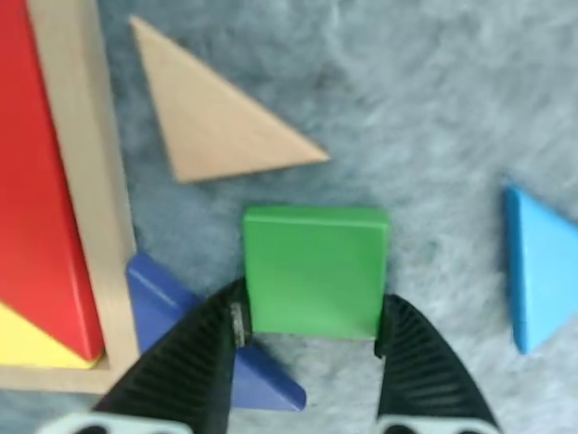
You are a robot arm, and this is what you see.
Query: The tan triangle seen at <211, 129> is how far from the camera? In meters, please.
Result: Somewhere near 0.089 meters.
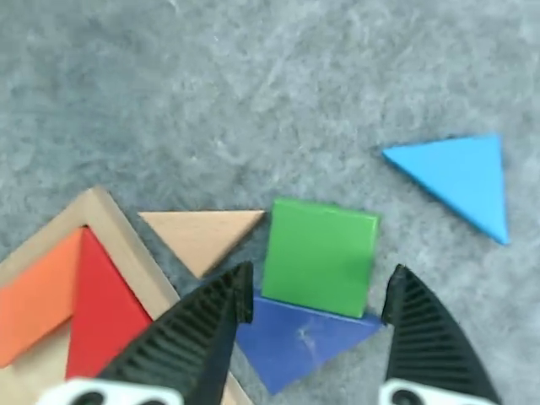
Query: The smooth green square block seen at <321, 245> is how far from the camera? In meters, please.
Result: Somewhere near 0.127 meters.
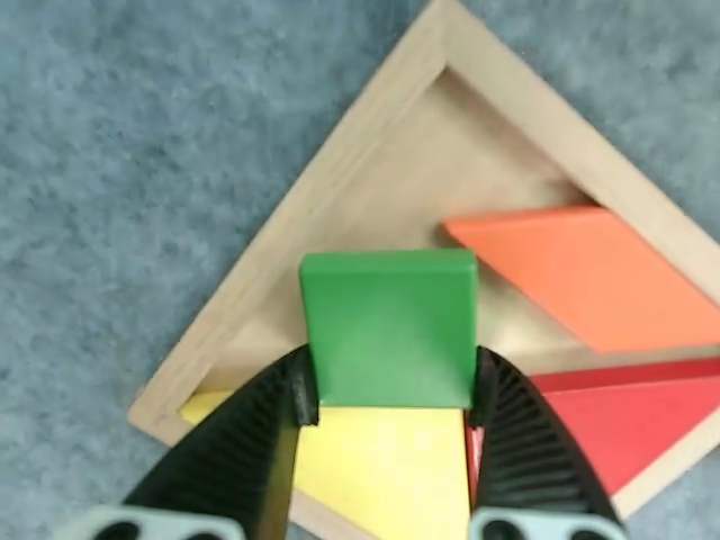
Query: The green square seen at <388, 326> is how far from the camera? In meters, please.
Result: Somewhere near 0.106 meters.
